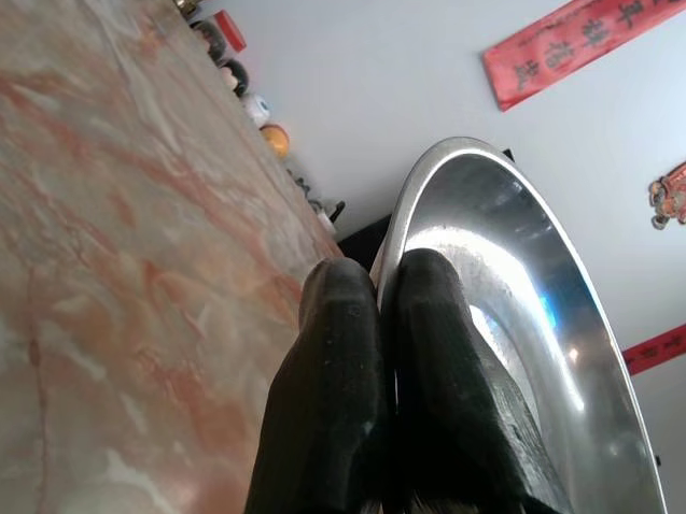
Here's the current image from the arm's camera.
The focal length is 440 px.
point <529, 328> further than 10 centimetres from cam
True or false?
True
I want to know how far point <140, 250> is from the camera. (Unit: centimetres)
28.2 centimetres
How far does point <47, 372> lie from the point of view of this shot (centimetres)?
18.3 centimetres
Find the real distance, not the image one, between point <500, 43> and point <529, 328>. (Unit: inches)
51.7 inches
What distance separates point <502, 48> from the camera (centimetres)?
127.9 centimetres
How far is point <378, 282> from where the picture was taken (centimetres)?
9.2 centimetres
